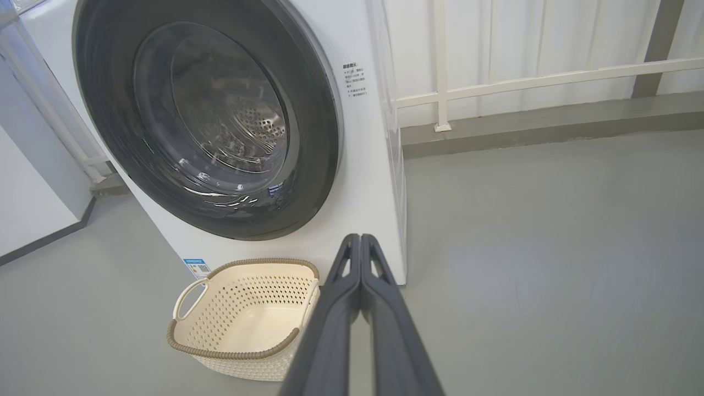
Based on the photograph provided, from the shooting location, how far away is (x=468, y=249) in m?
0.637

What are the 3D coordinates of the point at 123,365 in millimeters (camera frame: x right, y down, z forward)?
(-513, 383, 578)

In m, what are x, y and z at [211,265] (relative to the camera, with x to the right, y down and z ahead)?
(-0.356, 0.179, 0.683)

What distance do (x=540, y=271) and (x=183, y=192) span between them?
2.430ft

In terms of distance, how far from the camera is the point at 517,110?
1.045 metres

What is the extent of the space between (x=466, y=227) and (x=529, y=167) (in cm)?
37.1

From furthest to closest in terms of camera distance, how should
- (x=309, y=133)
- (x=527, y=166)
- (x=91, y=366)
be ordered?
1. (x=527, y=166)
2. (x=91, y=366)
3. (x=309, y=133)

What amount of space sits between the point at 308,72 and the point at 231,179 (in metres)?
0.310

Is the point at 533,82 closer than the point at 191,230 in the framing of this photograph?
No

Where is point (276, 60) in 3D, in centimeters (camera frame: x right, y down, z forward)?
(-9.9, -18.1, 35.8)

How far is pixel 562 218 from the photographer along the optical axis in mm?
645

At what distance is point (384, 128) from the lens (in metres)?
0.419

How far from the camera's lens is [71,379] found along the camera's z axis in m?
0.567

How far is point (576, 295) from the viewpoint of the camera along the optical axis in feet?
1.540

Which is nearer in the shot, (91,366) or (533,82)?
(91,366)

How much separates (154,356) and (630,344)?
89.4 cm

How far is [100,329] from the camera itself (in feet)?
2.257

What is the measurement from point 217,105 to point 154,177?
199 millimetres

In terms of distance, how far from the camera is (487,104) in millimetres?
1049

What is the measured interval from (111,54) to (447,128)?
3.241 ft

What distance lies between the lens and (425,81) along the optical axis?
3.298ft

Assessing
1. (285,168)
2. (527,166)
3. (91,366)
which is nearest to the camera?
(285,168)

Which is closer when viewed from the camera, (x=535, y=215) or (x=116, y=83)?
(x=116, y=83)
